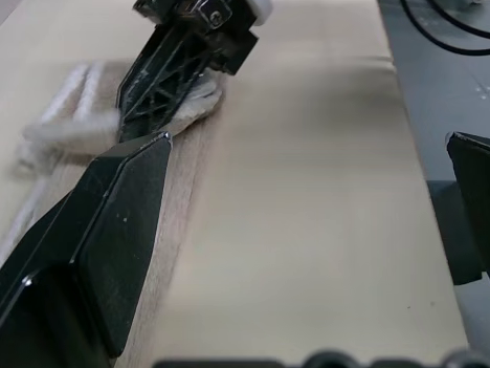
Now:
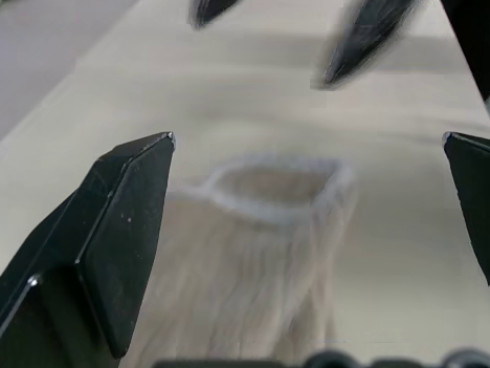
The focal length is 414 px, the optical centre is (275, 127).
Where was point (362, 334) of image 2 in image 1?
[263, 158]
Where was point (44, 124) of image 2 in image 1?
[2, 46]
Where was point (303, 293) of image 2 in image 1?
[221, 138]
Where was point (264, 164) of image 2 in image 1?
hidden
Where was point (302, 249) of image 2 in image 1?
[221, 111]
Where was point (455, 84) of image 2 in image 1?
out of view
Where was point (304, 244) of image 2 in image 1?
[222, 108]
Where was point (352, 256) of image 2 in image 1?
[259, 112]
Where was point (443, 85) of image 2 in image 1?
out of view
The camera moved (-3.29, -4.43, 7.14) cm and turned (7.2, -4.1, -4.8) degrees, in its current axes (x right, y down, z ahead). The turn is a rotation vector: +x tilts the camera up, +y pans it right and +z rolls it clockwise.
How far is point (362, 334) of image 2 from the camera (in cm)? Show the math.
In image 1: (263, 158)
Lens distortion: small
With the camera's turn undone = (263, 158) rotated by (-7.2, 4.1, 4.8) degrees = (288, 211)
Disparity in y = 211 - 334 = -123 px
Pixels from centre = 211 - 127 = 84 px
Depth = (focal length · move down - pixels from centre · move ahead) / disparity = (414 · (-4.43) - 84 · 7.14) / (-123) = (-1834.02 - 599.76) / (-123) = -2433.78 / (-123) = 19.8 cm
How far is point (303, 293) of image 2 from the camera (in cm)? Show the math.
In image 1: (221, 138)
Lens distortion: small
With the camera's turn undone = (221, 138) rotated by (-7.2, 4.1, 4.8) degrees = (248, 187)
Disparity in y = 187 - 293 = -106 px
Pixels from centre = 187 - 127 = 60 px
Depth = (focal length · move down - pixels from centre · move ahead) / disparity = (414 · (-4.43) - 60 · 7.14) / (-106) = (-1834.02 - 428.4) / (-106) = -2262.42 / (-106) = 21.3 cm
